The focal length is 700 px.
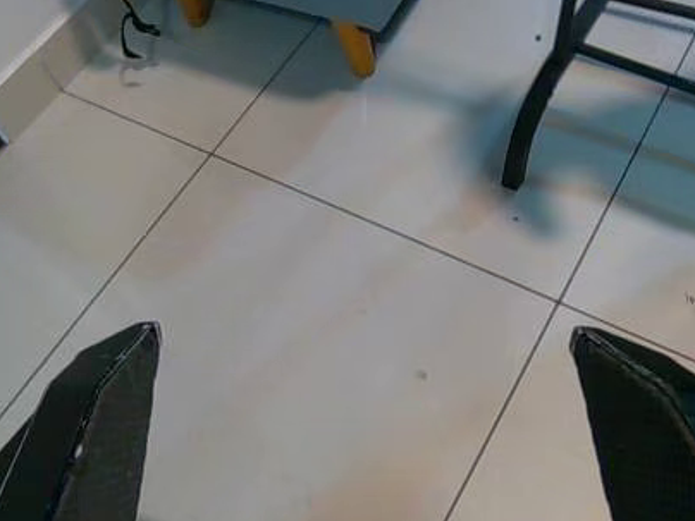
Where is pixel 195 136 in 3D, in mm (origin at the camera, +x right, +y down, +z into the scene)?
(-236, -190, 1055)

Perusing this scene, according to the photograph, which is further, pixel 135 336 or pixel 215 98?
pixel 215 98

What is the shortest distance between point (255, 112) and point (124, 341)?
3.266 ft

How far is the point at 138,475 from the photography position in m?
0.097

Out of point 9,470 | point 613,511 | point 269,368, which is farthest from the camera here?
point 269,368

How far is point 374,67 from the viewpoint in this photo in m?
1.071

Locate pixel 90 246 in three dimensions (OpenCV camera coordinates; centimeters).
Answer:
(-37.2, -1.9, 98.2)

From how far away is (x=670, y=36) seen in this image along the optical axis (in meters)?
1.027

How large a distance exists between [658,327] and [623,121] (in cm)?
30.6

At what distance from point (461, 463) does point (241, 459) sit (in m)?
0.250

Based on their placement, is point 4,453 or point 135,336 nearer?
point 4,453

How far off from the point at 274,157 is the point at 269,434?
1.334 feet

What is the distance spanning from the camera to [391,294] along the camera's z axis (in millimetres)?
875

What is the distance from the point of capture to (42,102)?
115.4 cm

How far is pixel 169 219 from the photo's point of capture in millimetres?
978

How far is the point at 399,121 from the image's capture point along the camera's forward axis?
1.012 m

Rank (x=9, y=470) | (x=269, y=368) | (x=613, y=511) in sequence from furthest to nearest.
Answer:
1. (x=269, y=368)
2. (x=613, y=511)
3. (x=9, y=470)

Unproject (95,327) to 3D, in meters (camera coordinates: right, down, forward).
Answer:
(-0.338, 0.090, 0.910)

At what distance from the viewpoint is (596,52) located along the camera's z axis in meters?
0.952

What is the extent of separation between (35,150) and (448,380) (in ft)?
2.492

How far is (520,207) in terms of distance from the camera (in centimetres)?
91.5

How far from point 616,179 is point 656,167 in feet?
0.180

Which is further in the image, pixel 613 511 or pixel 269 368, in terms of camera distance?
pixel 269 368
